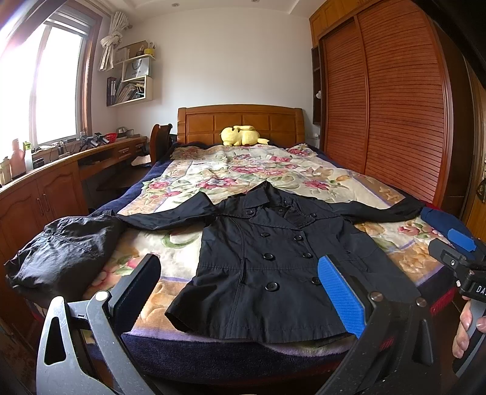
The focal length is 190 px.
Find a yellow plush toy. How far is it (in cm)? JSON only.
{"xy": [237, 136], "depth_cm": 174.1}
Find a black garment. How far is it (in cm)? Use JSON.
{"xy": [255, 287], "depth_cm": 31.7}
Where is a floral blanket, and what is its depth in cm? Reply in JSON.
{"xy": [221, 172], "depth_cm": 113.0}
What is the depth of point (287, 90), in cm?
188.2
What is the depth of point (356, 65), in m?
0.923
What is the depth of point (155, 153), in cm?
133.0
